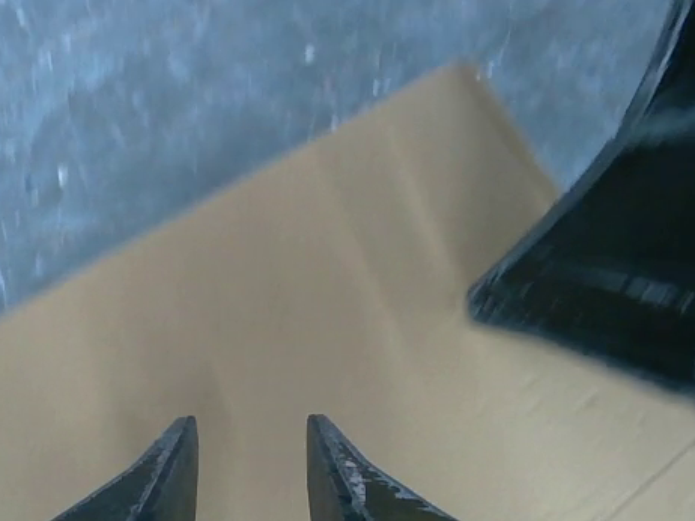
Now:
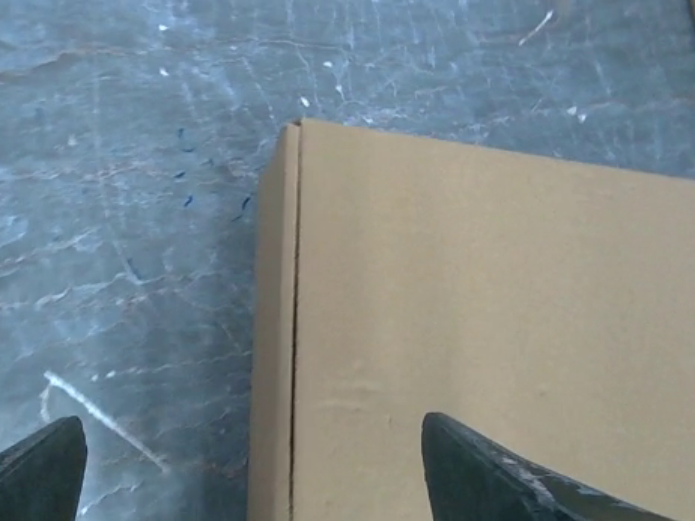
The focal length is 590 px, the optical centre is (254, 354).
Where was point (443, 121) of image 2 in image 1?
[153, 17]
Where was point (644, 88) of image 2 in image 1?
out of view
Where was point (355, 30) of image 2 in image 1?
out of view
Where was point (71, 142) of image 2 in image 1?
out of view
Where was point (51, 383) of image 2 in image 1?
out of view
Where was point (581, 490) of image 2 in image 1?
on the gripper
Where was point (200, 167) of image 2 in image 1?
out of view
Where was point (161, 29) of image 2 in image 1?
out of view
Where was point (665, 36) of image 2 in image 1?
out of view
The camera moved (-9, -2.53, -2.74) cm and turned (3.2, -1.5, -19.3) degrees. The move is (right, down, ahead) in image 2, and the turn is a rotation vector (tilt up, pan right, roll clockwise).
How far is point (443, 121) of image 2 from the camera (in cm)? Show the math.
In image 1: (153, 17)
Lens distortion: small
With the camera's turn undone = (153, 17) rotated by (-3.2, 1.5, 19.3) degrees = (279, 48)
Disparity in x = 279 - 443 = -164 px
Pixels from centre = 279 - 254 = 25 px
Depth = (focal length * move right - pixels from centre * move ahead) / disparity = (590 * (-9) - 25 * (-2.74)) / (-164) = (-5310 - (-68.5)) / (-164) = -5241.5 / (-164) = 32.0 cm
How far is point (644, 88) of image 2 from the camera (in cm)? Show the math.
In image 1: out of view, so can't triangulate
Estimated depth: about 35.0 cm
